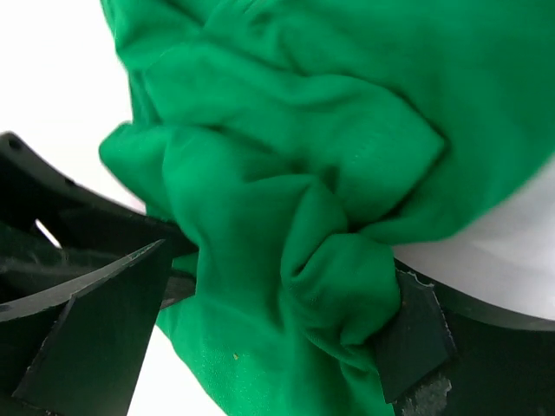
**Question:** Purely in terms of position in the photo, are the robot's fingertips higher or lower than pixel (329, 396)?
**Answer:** Higher

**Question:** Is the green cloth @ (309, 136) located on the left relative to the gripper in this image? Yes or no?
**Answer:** No

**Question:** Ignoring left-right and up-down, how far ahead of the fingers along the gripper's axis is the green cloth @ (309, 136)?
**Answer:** ~2.2cm

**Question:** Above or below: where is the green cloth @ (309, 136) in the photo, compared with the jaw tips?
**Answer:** Above

